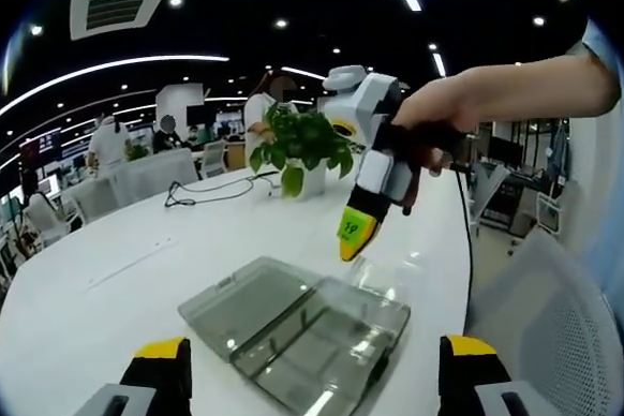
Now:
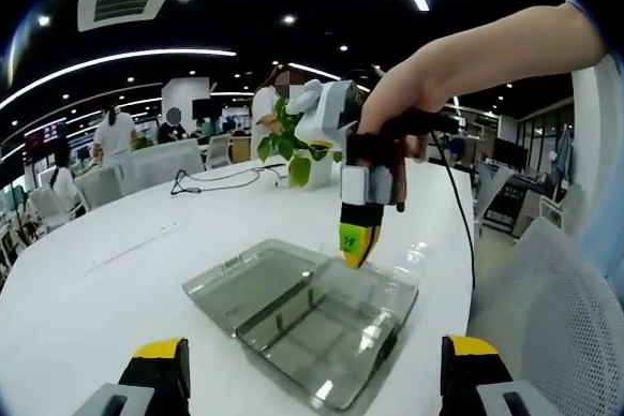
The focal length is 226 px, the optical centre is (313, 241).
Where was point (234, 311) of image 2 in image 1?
[228, 334]
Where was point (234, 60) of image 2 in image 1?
[227, 65]
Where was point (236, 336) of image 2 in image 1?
[230, 361]
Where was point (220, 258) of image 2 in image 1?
[214, 279]
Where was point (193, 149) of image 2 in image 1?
[187, 158]
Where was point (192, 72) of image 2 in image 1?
[186, 78]
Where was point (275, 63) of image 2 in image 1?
[267, 68]
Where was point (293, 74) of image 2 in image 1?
[286, 79]
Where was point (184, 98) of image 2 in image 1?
[179, 104]
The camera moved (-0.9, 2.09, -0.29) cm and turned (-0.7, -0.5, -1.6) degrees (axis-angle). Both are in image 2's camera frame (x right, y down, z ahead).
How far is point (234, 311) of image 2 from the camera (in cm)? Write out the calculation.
Match in image 1: (228, 334)
Lens distortion: too large to triangulate
Depth by eye ≈ 21.9 cm
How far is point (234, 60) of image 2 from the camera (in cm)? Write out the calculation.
Match in image 1: (227, 65)
Lens distortion: too large to triangulate
Depth by eye ≈ 353.7 cm
